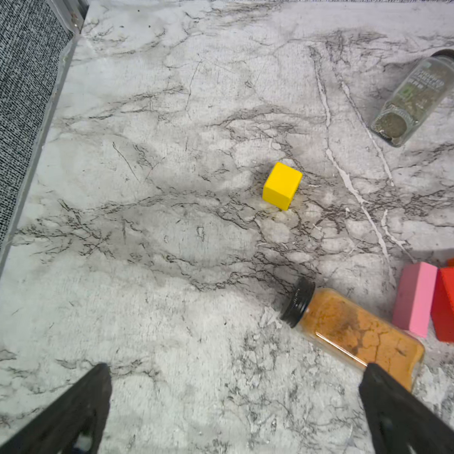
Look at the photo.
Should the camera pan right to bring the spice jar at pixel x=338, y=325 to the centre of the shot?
yes
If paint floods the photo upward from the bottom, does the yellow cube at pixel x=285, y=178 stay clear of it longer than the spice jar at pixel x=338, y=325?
yes
